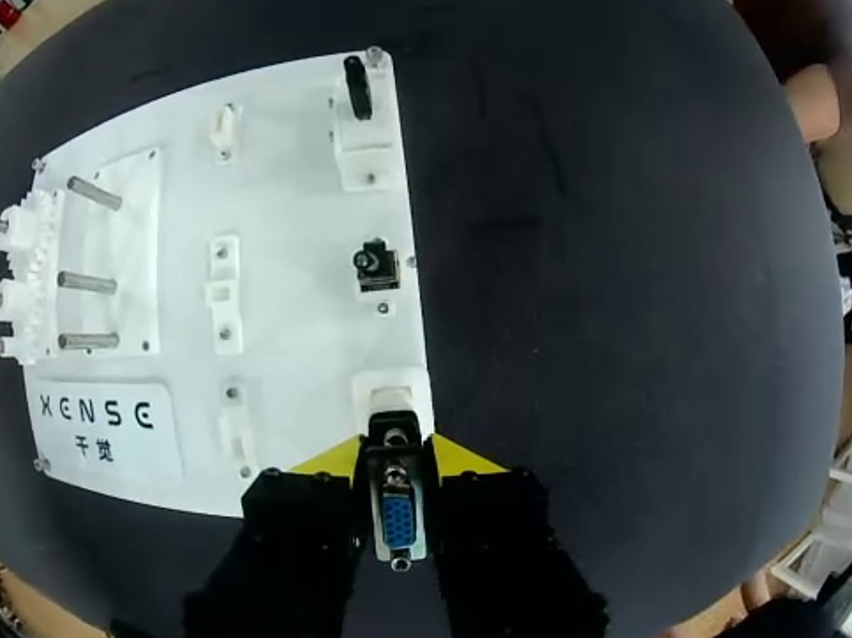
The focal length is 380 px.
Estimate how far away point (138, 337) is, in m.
0.160
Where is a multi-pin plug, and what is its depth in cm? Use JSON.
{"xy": [396, 513], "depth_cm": 9.3}
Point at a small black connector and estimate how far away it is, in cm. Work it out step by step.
Location: (378, 267)
Opposite edges: (370, 240), (382, 289)
Size in pixels = sqrt((382 - 370)^2 + (289 - 240)^2) = 50 px
Real size ≈ 2.1 cm
Distance = focal length * real size / size in pixels = 380 * 2.1 / 50 = 16.0 cm
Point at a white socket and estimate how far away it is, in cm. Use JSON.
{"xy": [392, 397], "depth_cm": 13.3}
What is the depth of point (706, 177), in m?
0.190
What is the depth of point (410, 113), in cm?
18.6
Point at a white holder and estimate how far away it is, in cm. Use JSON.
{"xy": [362, 150], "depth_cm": 15.5}
